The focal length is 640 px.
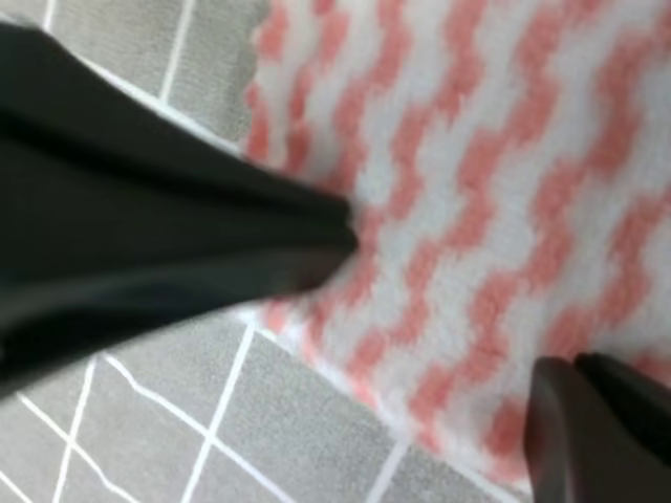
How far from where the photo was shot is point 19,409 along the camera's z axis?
24.0 centimetres

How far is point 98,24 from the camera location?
0.619 ft

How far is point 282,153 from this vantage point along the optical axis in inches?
6.66

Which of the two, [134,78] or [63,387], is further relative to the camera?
[63,387]

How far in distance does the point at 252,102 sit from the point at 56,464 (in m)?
0.154

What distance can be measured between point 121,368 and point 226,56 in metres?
0.105

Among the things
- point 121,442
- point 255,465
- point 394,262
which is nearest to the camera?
point 394,262

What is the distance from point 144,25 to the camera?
180 millimetres

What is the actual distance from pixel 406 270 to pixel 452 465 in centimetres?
4.8

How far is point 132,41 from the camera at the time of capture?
183 mm

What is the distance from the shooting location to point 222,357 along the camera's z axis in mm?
184

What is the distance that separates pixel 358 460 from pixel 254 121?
0.305 ft

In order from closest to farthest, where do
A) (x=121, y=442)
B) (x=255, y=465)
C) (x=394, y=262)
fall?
1. (x=394, y=262)
2. (x=255, y=465)
3. (x=121, y=442)

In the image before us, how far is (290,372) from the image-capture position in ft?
0.563

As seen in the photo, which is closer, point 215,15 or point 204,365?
point 215,15

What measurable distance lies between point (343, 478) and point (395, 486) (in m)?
0.015

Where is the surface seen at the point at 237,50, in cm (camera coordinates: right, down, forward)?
(-2.2, -5.7, 16.6)

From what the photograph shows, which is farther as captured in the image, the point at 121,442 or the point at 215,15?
the point at 121,442

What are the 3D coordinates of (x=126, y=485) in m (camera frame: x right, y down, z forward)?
(-0.066, 0.072, 0.216)

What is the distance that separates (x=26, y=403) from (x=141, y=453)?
0.058m

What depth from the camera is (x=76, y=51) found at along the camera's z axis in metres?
0.195

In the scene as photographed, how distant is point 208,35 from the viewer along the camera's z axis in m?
0.169

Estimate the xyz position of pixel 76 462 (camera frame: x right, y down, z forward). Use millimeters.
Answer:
(-88, 68, 228)
